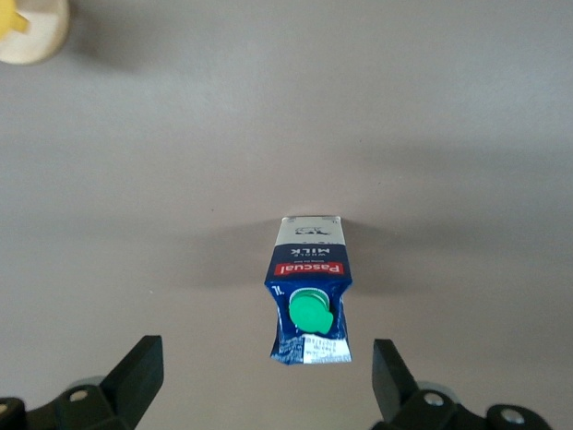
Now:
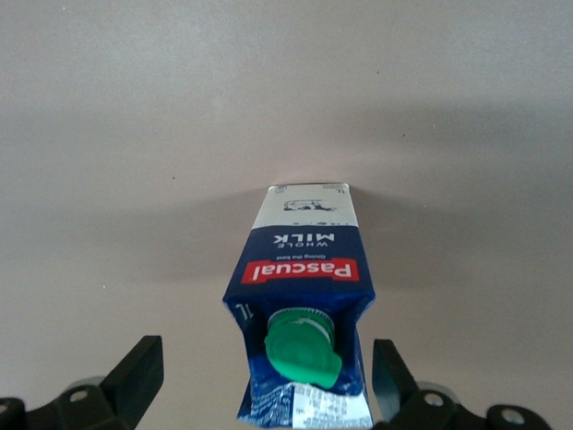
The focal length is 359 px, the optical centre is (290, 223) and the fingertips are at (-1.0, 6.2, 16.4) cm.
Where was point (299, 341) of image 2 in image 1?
[308, 307]
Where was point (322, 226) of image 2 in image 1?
[322, 244]
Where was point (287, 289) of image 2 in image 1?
[301, 278]
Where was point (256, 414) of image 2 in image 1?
[282, 353]
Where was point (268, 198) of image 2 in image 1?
[283, 226]
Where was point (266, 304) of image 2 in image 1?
[289, 286]
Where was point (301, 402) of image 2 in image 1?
[308, 347]
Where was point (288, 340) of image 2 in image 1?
[302, 306]
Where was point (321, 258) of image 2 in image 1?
[321, 262]
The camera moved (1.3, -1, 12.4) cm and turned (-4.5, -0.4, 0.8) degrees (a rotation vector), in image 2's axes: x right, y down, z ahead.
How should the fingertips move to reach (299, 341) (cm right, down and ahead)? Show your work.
Same point in image 1: (308, 307)
Lens distortion: small
Corrected for the turn = (308, 307) rotated by (4.5, 0.4, -0.8) degrees = (311, 277)
Disparity in y = 277 − 341 = -64 px
Pixels from centre = 277 − 223 = 54 px
Depth = (focal length × move down − pixels from centre × move ahead) / disparity = (359 × (-1) − 54 × 12.4) / (-64) = (-359 − 669.6) / (-64) = -1028.6 / (-64) = 16.1 cm
Right of the camera = (x − centre x) × depth / focal length = (299 − 290) × 16.1 / 359 = 0.4 cm
Down from the camera = (y − centre y) × depth / focal length = (341 − 223) × 16.1 / 359 = 5.3 cm
From the fingertips = (right, down, depth) − fingertips = (0.4, 5.3, 16.1) − (-1.0, 6.2, 16.4) = (1.4, -0.9, -0.3) cm
Would closing now pinch that exact spot? yes
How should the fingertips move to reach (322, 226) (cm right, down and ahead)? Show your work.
Same point in image 1: (322, 244)
Lens distortion: small
Corrected for the turn = (322, 244) rotated by (4.5, 0.4, -0.8) degrees = (325, 215)
Disparity in y = 215 − 226 = -11 px
Pixels from centre = 215 − 223 = -8 px
Depth = (focal length × move down − pixels from centre × move ahead) / disparity = (359 × (-1) − (-8) × 12.4) / (-11) = (-359 − (-99.2)) / (-11) = -259.8 / (-11) = 23.6 cm
Right of the camera = (x − centre x) × depth / focal length = (322 − 290) × 23.6 / 359 = 2.1 cm
Down from the camera = (y − centre y) × depth / focal length = (226 − 223) × 23.6 / 359 = 0.2 cm
From the fingertips = (right, down, depth) − fingertips = (2.1, 0.2, 23.6) − (-1.0, 6.2, 16.4) = (3.1, -6.0, 7.2) cm
Would closing now pinch that exact spot? no
